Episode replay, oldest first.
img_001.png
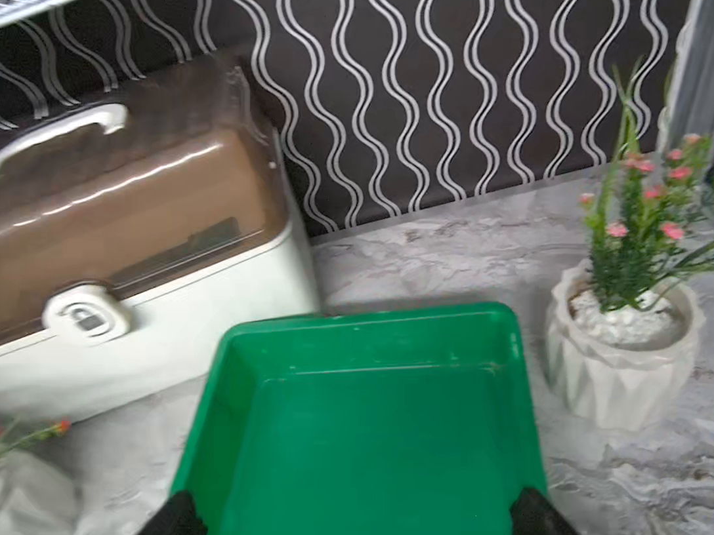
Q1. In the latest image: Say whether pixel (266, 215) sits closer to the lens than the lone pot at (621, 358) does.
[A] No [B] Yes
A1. A

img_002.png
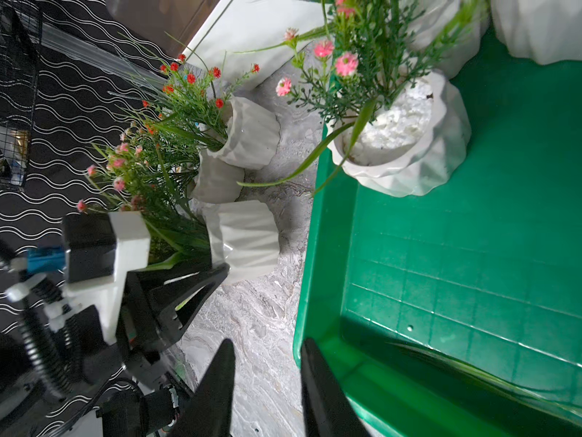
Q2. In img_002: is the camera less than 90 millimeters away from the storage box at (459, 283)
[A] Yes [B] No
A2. B

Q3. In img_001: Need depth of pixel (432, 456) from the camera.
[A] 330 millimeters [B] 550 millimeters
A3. A

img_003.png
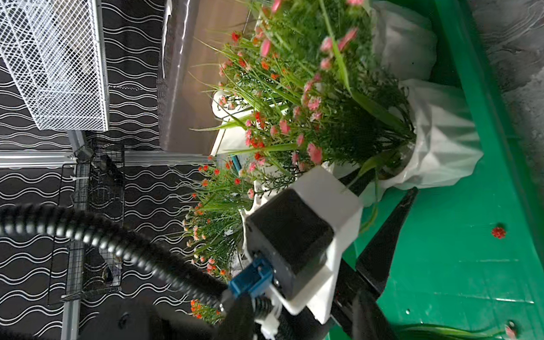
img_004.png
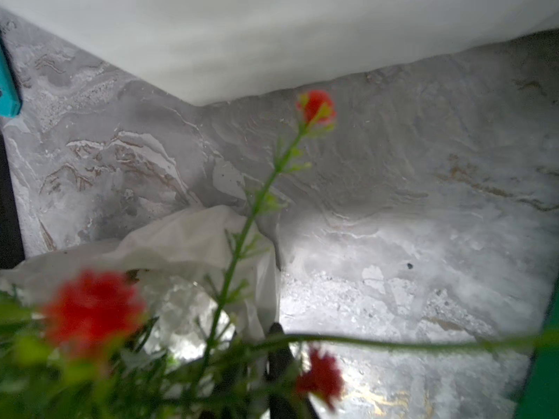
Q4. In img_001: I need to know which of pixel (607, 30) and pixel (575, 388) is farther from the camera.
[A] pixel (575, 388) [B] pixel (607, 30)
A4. B

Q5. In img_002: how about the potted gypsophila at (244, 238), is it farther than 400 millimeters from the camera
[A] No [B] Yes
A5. A

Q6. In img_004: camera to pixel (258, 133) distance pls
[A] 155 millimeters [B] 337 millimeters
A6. A

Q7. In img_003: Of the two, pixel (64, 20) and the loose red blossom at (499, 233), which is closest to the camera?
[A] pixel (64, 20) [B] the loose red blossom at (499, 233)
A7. B

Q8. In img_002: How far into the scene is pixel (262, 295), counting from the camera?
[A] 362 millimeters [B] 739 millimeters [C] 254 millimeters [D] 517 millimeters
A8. A

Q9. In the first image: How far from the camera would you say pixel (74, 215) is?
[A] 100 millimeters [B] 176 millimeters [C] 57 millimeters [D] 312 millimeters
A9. D

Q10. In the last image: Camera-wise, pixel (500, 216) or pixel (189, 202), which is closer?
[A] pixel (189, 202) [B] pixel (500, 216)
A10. B

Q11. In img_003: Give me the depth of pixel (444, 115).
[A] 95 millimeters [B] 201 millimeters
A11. B

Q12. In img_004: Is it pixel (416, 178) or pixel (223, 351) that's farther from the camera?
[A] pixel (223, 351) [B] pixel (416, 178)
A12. B

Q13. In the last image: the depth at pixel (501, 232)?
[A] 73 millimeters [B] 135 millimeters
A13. B

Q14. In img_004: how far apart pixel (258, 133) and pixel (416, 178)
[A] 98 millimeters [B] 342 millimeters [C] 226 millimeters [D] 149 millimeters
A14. A

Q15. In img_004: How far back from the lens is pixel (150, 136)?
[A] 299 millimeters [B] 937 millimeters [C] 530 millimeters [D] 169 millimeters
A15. D

